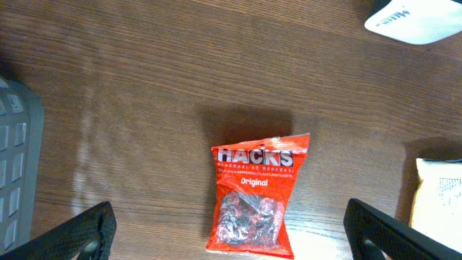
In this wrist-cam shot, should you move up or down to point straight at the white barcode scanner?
up
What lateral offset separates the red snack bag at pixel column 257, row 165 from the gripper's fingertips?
right by 0.030 m
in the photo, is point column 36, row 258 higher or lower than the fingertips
lower
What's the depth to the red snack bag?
0.272 m
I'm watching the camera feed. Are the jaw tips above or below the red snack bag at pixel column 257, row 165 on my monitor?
below
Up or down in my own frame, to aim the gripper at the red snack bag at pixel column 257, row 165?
down
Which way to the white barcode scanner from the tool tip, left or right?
right
